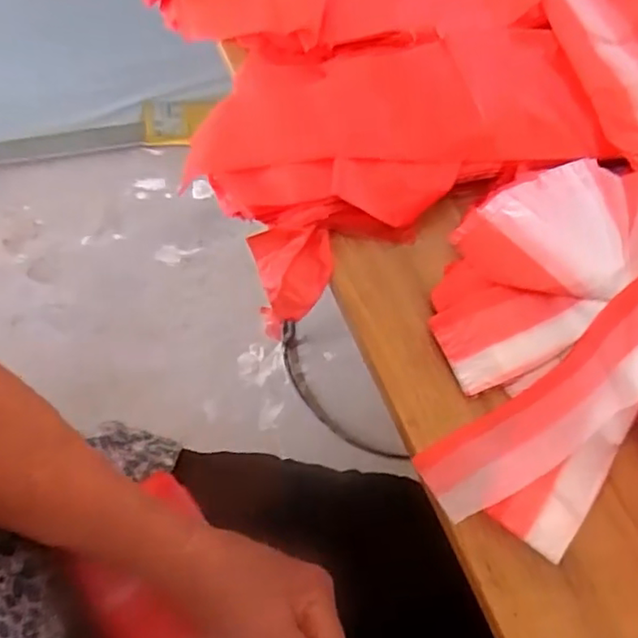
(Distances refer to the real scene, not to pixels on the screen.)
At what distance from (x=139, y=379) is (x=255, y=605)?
0.535 metres

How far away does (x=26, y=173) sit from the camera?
0.943 metres

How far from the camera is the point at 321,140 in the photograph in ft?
1.297

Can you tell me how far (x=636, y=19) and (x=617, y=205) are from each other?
0.648 ft

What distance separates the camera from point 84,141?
3.133ft

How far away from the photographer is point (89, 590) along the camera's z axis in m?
0.364

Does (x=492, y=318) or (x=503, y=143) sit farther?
(x=503, y=143)

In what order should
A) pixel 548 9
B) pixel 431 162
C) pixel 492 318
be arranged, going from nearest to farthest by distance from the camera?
pixel 492 318 < pixel 431 162 < pixel 548 9

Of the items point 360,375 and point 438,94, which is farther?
point 360,375

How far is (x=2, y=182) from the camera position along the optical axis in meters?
0.942

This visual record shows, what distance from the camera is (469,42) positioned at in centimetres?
43.5

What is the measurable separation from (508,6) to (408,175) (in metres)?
0.188

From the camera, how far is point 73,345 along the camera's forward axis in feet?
2.759

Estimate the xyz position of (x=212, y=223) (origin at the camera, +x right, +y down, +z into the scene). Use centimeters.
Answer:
(-14.7, -14.4, 91.6)

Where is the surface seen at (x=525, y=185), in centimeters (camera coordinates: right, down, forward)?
(14.1, -9.1, 38.9)

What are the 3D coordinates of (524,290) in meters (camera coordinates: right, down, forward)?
(0.129, -0.018, 0.359)

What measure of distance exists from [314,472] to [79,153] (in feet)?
2.212

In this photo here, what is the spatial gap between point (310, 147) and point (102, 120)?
668 mm

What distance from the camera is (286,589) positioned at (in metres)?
0.340

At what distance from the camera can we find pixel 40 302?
0.871m

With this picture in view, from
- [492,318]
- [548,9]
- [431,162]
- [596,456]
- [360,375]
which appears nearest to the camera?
[596,456]

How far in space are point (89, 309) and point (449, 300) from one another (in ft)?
2.063
